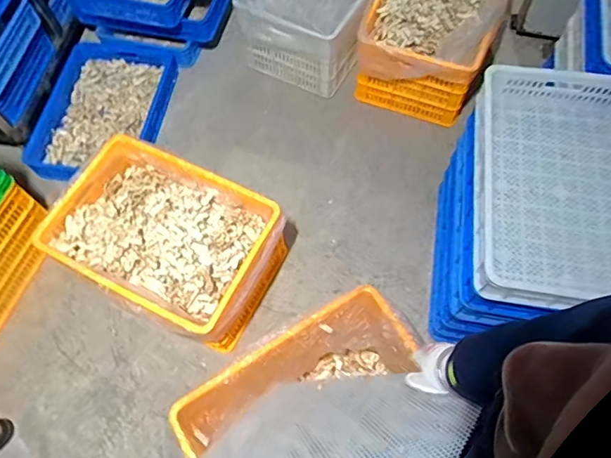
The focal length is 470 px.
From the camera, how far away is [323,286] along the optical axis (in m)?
1.591

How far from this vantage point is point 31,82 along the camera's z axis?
182.0cm

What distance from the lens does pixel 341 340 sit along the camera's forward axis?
48.74 inches

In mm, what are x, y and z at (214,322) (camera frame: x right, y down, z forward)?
(-235, 240, 1219)

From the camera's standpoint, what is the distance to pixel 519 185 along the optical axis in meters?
1.135

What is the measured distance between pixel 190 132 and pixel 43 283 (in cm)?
83.2

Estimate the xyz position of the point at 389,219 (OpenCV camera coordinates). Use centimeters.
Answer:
(28.5, -3.2, 160.5)

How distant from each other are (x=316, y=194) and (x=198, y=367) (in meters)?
0.763

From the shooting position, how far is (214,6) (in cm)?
190.5

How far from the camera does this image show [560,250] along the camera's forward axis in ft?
3.498

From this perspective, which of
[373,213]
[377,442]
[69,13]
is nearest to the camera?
[377,442]

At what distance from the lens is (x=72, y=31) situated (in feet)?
6.738

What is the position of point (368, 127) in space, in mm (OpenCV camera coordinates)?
(248, -402, 1870)

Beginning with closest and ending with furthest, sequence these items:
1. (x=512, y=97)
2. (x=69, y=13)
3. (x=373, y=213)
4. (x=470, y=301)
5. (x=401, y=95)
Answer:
(x=470, y=301), (x=512, y=97), (x=373, y=213), (x=401, y=95), (x=69, y=13)

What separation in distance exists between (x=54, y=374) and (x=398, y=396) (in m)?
1.205

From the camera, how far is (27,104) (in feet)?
5.957

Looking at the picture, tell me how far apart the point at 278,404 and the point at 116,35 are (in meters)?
1.762

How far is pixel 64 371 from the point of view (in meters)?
1.504

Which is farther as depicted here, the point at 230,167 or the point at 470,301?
the point at 230,167

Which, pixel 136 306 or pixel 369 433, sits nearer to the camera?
pixel 369 433

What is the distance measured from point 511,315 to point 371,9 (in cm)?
113.8

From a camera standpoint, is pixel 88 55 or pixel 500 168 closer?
pixel 500 168

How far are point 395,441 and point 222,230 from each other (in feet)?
2.810
